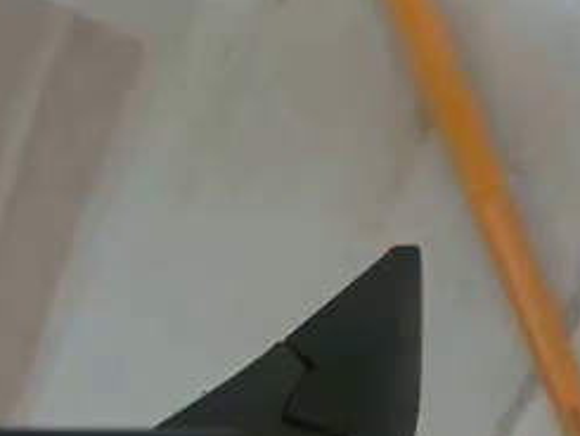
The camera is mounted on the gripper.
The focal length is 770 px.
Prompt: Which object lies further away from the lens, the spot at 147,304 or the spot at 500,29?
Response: spot at 147,304

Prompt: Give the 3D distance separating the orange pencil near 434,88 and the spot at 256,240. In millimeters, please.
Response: 45

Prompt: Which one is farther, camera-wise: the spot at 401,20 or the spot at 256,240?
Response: spot at 256,240

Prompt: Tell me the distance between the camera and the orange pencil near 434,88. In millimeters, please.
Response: 132

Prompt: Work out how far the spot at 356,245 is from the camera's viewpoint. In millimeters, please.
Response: 148

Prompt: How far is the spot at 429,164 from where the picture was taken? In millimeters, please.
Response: 140

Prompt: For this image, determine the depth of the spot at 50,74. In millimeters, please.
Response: 146

